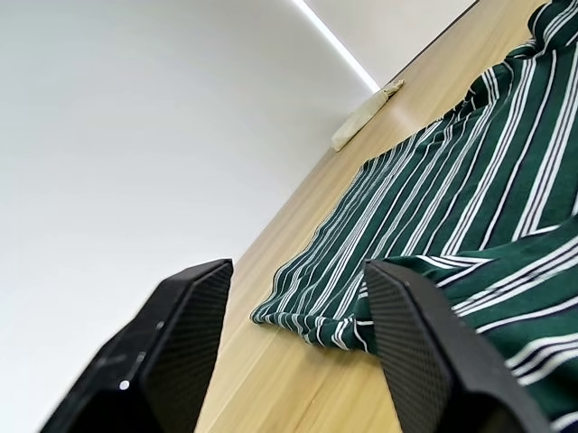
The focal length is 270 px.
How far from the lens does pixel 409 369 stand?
6.7 centimetres

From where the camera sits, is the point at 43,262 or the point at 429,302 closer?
the point at 429,302

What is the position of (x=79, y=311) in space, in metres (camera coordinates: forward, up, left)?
(0.571, -0.166, 0.446)

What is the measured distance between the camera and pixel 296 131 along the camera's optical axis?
2.849 feet

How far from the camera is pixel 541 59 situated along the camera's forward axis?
0.243 m

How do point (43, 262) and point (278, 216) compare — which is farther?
point (278, 216)

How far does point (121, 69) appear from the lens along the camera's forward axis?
0.672m

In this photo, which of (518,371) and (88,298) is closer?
(518,371)

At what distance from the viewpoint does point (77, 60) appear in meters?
0.632

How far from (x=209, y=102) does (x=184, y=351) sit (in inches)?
32.39

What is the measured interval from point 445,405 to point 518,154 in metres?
0.206

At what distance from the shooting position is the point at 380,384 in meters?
0.152

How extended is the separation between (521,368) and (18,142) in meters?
0.834

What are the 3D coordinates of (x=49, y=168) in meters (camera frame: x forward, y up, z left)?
(0.581, 0.137, 0.521)

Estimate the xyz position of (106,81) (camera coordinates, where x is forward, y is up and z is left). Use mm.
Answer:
(653, 361, 448)

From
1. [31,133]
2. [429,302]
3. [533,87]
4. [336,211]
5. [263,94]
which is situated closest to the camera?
[429,302]

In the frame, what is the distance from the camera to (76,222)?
58.9cm

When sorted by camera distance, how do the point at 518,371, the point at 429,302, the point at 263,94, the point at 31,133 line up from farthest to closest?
1. the point at 263,94
2. the point at 31,133
3. the point at 518,371
4. the point at 429,302

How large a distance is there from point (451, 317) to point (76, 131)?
2.614 ft

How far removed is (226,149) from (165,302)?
0.751 metres

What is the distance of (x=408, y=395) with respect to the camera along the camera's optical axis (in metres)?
0.067

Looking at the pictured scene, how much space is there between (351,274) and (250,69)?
31.72 inches

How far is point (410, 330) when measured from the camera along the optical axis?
0.218ft
